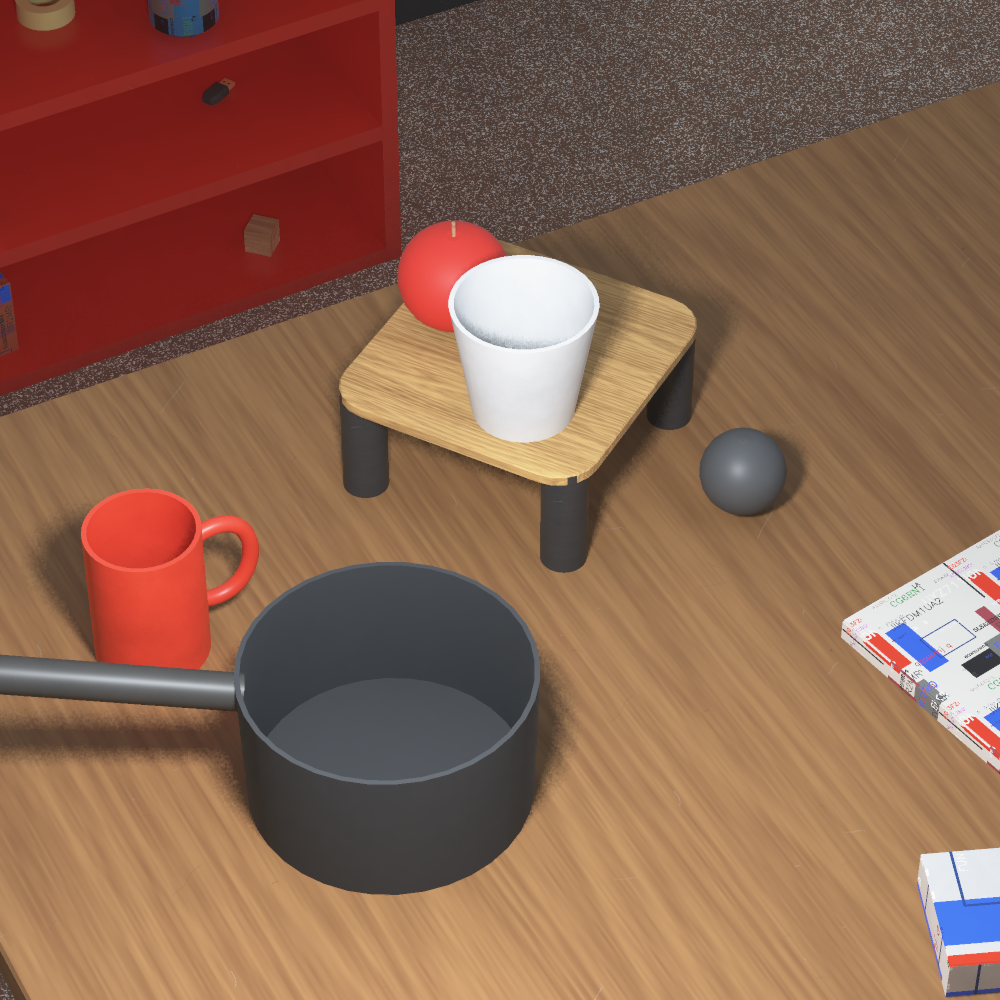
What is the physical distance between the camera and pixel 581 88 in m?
3.49

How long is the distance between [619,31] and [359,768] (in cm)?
176.3

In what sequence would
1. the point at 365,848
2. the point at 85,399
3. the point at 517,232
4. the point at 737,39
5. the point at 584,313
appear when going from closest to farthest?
the point at 365,848 → the point at 584,313 → the point at 85,399 → the point at 517,232 → the point at 737,39

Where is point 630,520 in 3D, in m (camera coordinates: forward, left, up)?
(2.090, -0.081, -0.013)

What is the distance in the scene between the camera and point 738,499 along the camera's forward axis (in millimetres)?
2062

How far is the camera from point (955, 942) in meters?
1.81

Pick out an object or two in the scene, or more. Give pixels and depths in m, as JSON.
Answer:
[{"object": "pot", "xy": [361, 713], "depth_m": 1.967}, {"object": "ball", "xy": [743, 471], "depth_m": 2.056}]

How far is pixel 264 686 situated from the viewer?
192.9 centimetres

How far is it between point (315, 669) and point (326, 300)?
131.5cm

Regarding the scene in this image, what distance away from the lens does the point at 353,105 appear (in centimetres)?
319.6

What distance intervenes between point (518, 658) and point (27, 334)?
54.05 inches

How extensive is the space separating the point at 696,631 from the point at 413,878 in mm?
262

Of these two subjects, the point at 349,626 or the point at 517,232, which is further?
the point at 517,232

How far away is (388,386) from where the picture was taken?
205.9 cm

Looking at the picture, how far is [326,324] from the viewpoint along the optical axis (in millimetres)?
2225

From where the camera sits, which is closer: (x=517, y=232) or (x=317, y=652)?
(x=317, y=652)

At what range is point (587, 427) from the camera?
2.03m

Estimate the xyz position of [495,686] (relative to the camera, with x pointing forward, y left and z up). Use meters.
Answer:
(1.954, 0.003, -0.108)
